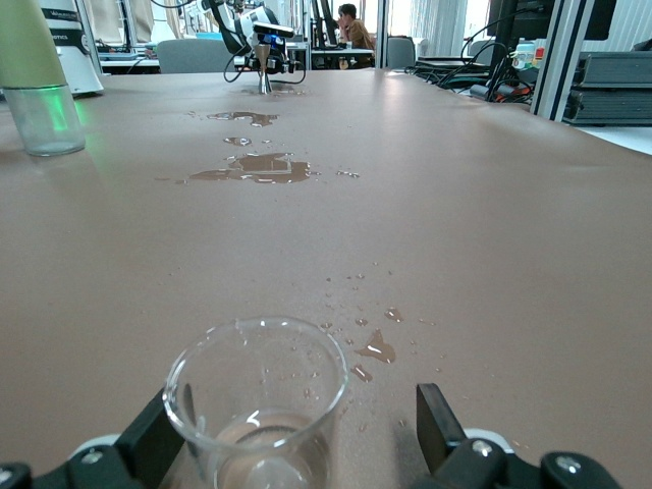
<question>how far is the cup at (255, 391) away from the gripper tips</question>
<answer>Distance is 1.1in.</answer>
